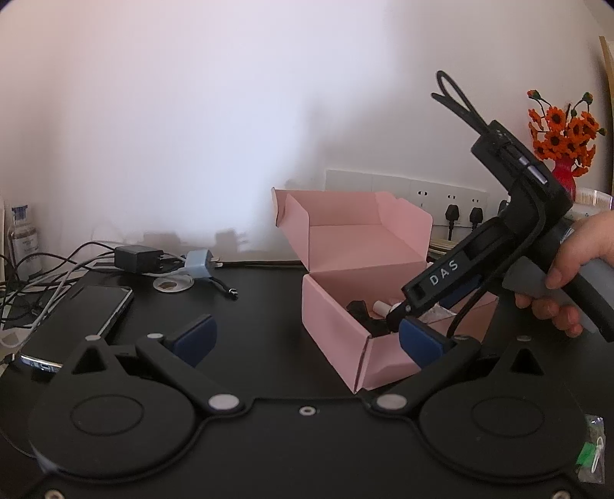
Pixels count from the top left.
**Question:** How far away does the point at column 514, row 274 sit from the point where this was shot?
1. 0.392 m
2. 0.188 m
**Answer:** 2

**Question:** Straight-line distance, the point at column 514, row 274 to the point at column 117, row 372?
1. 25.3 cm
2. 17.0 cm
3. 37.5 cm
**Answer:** 1

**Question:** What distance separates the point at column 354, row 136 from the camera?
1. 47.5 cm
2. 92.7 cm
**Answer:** 1

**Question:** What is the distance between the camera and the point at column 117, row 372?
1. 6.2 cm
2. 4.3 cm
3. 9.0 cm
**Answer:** 1

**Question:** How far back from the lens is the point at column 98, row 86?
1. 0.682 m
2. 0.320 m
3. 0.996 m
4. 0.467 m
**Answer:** 2

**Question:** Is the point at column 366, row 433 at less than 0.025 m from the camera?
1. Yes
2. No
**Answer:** 2

